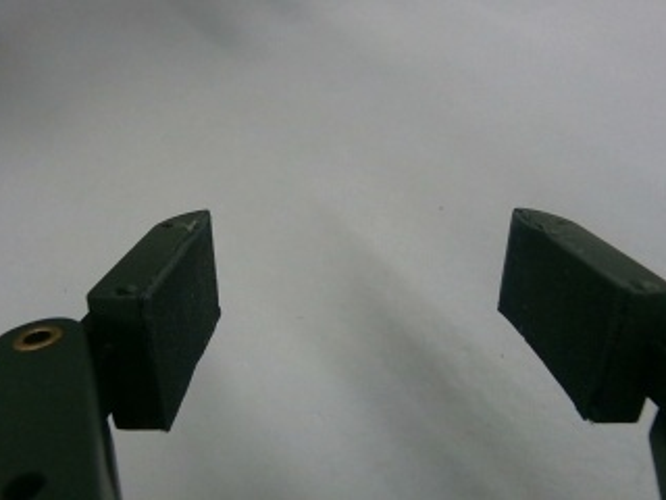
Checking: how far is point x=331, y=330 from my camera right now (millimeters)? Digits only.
155

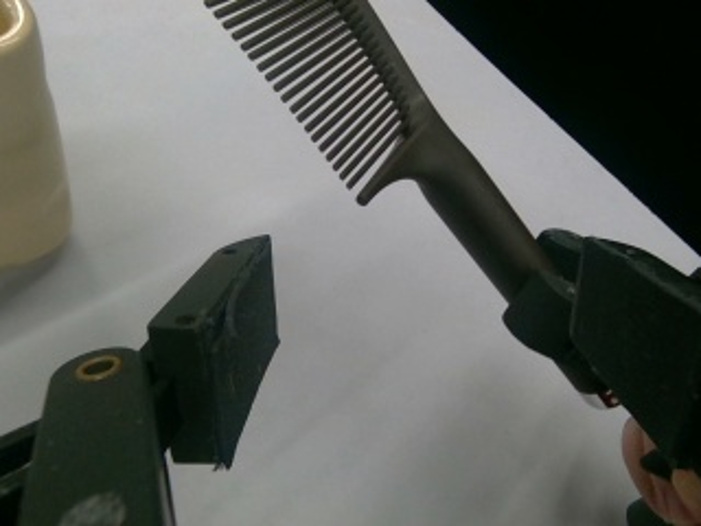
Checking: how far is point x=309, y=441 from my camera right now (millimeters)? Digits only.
213

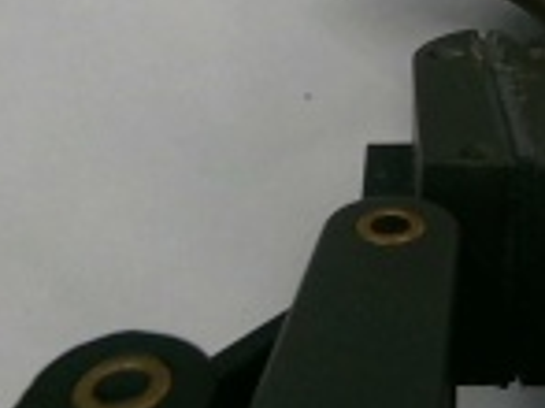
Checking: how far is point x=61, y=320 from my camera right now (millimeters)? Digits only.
131

